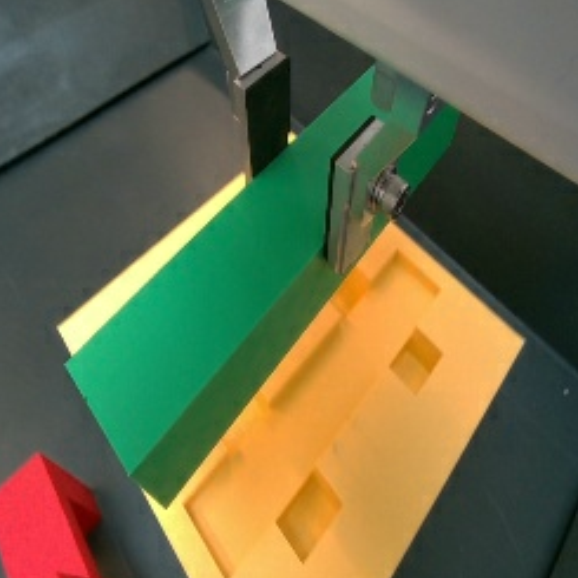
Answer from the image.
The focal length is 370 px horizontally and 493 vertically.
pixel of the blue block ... can't see any blue block
pixel of the board ... column 378, row 447
depth separation pixel column 322, row 178 to pixel column 173, row 241 ... 14.2 centimetres
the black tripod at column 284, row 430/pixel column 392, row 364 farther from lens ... not found
sensor-to-pixel column 248, row 194 distance ... 13.8 centimetres
